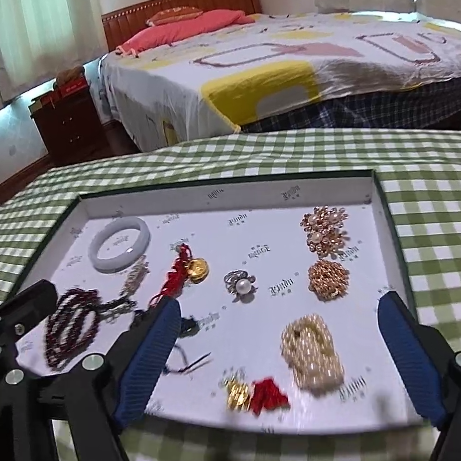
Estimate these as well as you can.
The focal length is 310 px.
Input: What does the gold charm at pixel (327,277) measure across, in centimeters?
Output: 2.8
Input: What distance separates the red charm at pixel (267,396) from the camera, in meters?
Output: 0.150
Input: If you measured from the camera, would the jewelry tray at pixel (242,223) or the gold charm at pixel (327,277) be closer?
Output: gold charm
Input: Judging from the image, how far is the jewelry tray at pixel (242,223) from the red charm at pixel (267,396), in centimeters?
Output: 16.4
